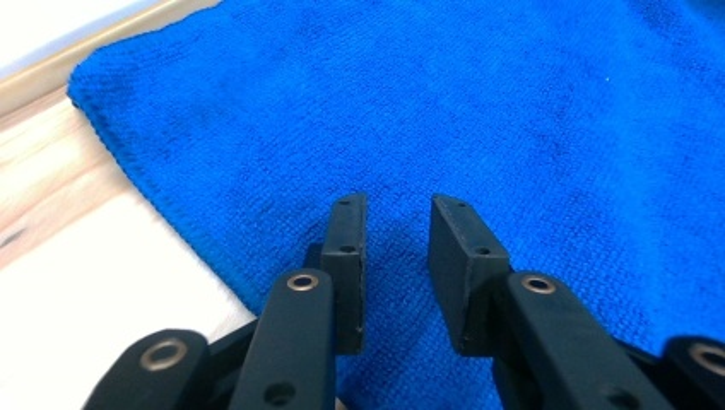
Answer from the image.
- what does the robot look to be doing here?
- It looks like the gripper is positioned over a cloth, probably to pick it up or fold it.
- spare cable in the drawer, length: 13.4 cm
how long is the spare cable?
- The spare cable is 13.4 cm long.
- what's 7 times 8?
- It's 56
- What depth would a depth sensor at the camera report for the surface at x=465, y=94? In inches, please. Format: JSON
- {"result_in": 6.6}
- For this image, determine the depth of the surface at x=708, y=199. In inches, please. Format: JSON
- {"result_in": 5.6}
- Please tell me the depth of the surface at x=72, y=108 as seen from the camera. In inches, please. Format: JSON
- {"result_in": 5.0}
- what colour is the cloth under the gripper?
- The cloth is bright blue.
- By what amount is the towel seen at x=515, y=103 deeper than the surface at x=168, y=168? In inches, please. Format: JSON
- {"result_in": 2.3}
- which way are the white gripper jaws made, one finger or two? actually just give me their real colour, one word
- Black
